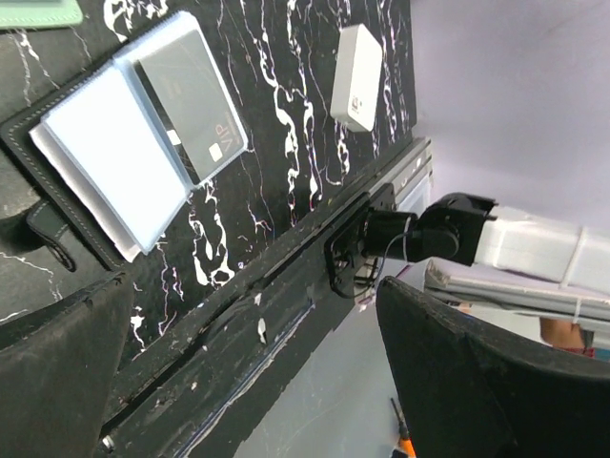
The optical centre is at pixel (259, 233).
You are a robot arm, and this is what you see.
Where in 3D space is the thin black-grey credit card, relative to the camera? Use the camera axes x right, y up, z forward and give the answer in centimeters. Answer: -4.8, 9.3, 26.0
